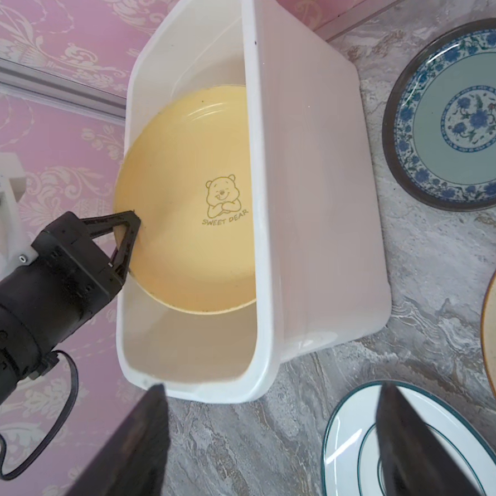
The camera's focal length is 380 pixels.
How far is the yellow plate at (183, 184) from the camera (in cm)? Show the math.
Real size ≈ 19.0 cm
Edge pixels: (178, 100), (187, 311)
Apparent size = √((187 − 178)² + (311 − 100)²) = 211 px
Distance from the camera = focal length × real size ÷ apparent size = 380 × 19.0 ÷ 211 = 34.2 cm
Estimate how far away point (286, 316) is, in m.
0.243
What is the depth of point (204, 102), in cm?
36.7
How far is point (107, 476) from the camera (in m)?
0.068
